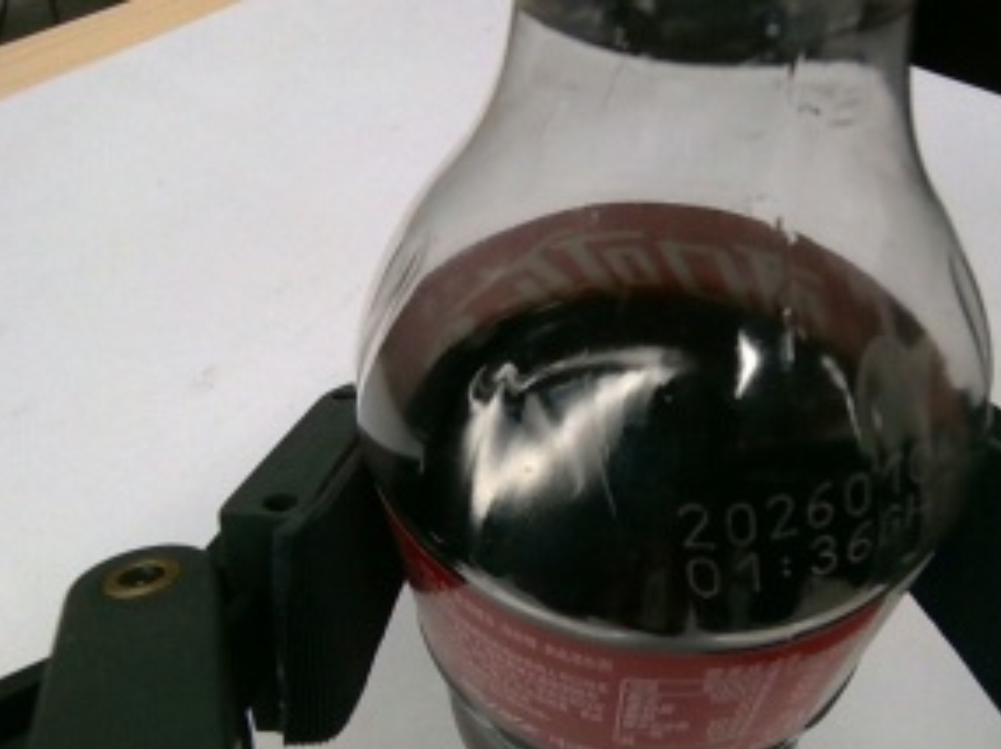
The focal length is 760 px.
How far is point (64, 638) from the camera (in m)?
0.06
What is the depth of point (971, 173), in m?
0.36
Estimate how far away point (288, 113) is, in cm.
36.0
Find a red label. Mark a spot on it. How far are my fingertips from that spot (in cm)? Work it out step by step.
Where the fingertips would meet: pixel (656, 470), depth ~ 11.4 cm
Red label: pixel (635, 712), depth ~ 7.7 cm
Ahead = object depth - fingertip depth = 7.7 - 11.4 = -3.7 cm
Right of the fingertips ~ -0.5 cm
Down from the fingertips ~ 2.2 cm
Total distance = sqrt(ahead**2 + right**2 + down**2) = sqrt((-3.7)**2 + (-0.5)**2 + 2.2**2) = 4.3 cm
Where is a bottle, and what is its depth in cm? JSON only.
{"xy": [677, 348], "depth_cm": 6.9}
